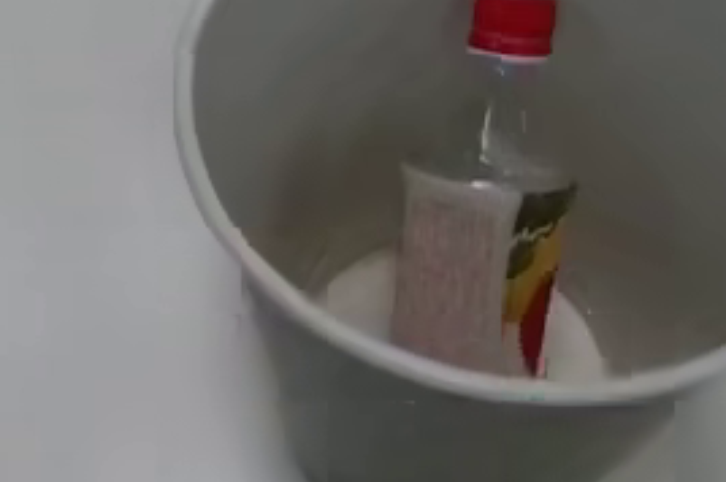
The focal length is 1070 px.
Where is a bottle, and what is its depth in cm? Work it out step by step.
Pixel: (480, 236)
Edges: (407, 165), (573, 193)
Span in pixels = √((573 - 407)² + (193 - 165)²) = 168 px
Actual span ≈ 6.3 cm
Depth = focal length × actual span / span in pixels = 1070 × 6.3 / 168 = 40.1 cm
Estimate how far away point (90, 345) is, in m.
0.53
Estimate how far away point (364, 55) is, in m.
0.42
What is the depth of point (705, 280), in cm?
41.9
